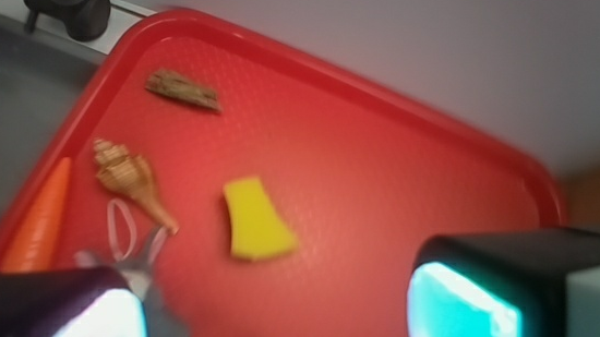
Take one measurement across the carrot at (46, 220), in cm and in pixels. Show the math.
True size: about 2.5 cm
Opposite edges: (27, 210), (60, 228)
Size in the image = sqrt((60 - 27)^2 + (228 - 210)^2) = 38 px
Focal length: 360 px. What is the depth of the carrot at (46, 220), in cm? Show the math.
Distance = focal length * true size / size in the image = 360 * 2.5 / 38 = 23.7 cm
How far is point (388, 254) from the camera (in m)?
0.272
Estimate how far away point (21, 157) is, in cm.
27.3
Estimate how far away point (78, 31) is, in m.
0.287
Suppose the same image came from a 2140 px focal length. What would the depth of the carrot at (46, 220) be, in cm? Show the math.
Distance = focal length * true size / size in the image = 2140 * 2.5 / 38 = 140.8 cm
